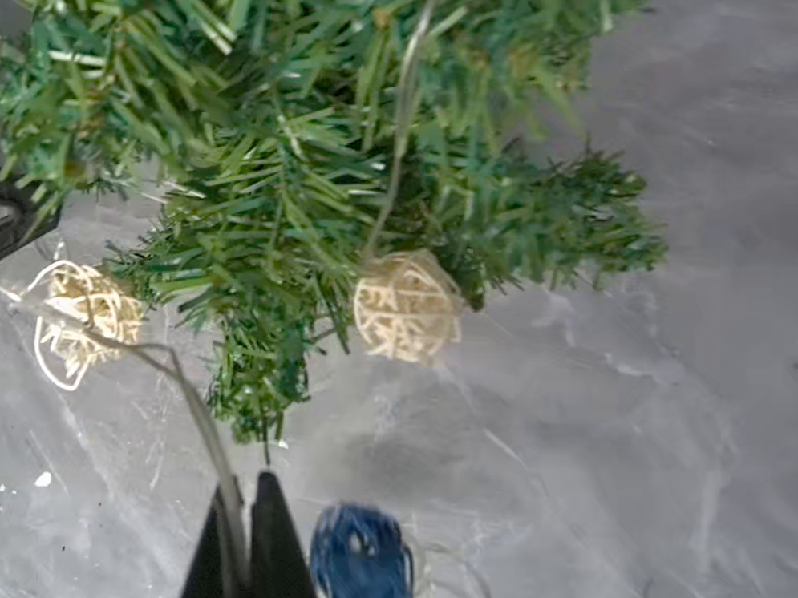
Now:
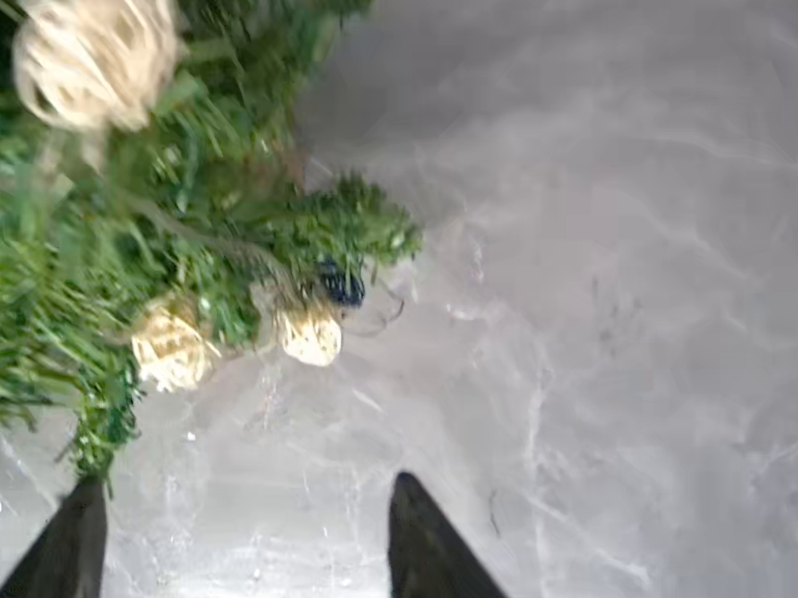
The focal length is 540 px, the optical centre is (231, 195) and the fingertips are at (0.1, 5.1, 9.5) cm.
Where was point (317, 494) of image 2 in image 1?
[427, 538]
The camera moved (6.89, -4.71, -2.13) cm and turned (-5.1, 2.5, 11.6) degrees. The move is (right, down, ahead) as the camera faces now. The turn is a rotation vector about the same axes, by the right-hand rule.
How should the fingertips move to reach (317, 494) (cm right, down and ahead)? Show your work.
Match in image 1: (427, 538)
Lens distortion: small
With the camera's turn undone = (427, 538) rotated by (5.1, -2.5, -11.6) degrees = (448, 429)
Disparity in x = 448 − 317 = 131 px
Pixels from centre = 448 − 231 = 217 px
Depth = (focal length × move right − pixels from centre × move ahead) ÷ disparity = (540 × 6.89 − 217 × (-2.13)) ÷ 131 = (3720.6 − (-462.21)) ÷ 131 = 4182.81 ÷ 131 = 31.9 cm
Right of the camera ≈ 5.1 cm
Down from the camera ≈ 16.5 cm
From the fingertips = (right, down, depth) − fingertips = (5.1, 16.5, 31.9) − (0.1, 5.1, 9.5) = (5.0, 11.4, 22.4) cm
If I closed now, would that point be between the fingertips? no
